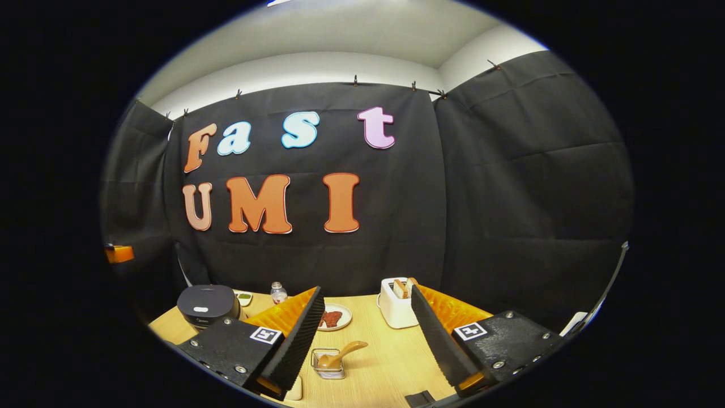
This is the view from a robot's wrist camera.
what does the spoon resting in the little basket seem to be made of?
it looks like it's made of wood.
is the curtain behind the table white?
no, the curtain is black.
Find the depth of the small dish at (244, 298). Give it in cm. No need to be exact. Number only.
66
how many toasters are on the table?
there is one toaster.
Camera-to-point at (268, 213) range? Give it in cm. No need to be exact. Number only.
78
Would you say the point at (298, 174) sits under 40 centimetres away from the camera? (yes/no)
No.
